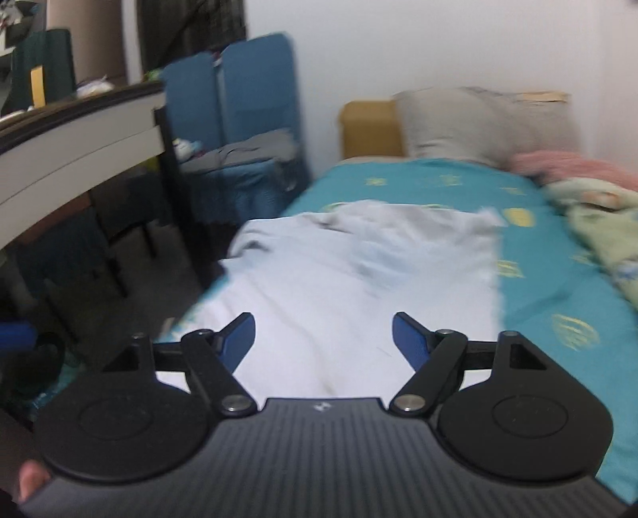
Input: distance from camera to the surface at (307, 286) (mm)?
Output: 407
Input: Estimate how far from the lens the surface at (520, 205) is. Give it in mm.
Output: 610
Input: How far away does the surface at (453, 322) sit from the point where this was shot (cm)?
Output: 31.6
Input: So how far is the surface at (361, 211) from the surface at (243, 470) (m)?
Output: 0.505
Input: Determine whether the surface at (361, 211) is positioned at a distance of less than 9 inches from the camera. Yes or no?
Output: no
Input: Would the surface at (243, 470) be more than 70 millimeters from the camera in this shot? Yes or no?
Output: no
